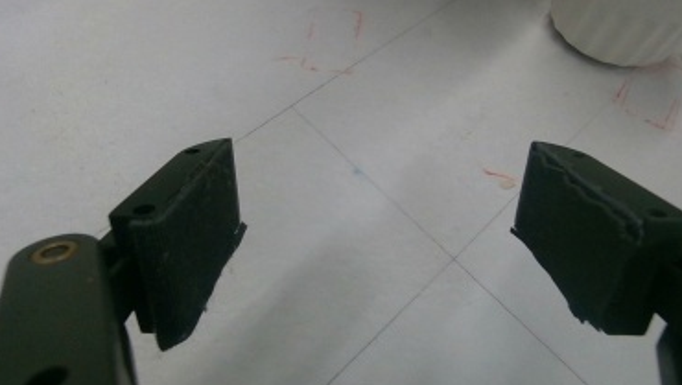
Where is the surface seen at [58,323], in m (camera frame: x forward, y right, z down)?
(0.056, -0.039, 0.018)

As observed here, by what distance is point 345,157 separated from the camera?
0.163 metres

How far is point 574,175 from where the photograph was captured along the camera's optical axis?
8.3 cm

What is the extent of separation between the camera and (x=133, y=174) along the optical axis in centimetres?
15.7

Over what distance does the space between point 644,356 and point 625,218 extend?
9.1 centimetres

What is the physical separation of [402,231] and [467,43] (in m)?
0.107

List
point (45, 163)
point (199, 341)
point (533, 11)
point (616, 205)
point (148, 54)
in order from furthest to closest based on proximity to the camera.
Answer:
point (533, 11), point (148, 54), point (45, 163), point (199, 341), point (616, 205)

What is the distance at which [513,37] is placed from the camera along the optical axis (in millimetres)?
198

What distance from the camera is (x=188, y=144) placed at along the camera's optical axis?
16.4 centimetres

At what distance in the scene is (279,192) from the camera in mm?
155

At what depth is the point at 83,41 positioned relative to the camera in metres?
0.190

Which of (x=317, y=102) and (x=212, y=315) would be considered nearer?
(x=212, y=315)

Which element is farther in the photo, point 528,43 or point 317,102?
point 528,43

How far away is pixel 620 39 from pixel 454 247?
122mm

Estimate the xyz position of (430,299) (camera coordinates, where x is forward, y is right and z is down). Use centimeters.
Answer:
(13.6, 3.1, 3.7)

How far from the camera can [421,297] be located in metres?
0.136

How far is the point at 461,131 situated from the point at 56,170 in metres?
0.163

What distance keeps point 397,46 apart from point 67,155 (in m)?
0.149

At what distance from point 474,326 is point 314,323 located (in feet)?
0.176

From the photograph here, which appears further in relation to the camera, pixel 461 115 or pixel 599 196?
pixel 461 115

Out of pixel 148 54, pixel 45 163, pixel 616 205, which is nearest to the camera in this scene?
pixel 616 205

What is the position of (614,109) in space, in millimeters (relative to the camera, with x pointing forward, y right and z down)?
(178, 124, -38)

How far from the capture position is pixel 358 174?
15.9 centimetres
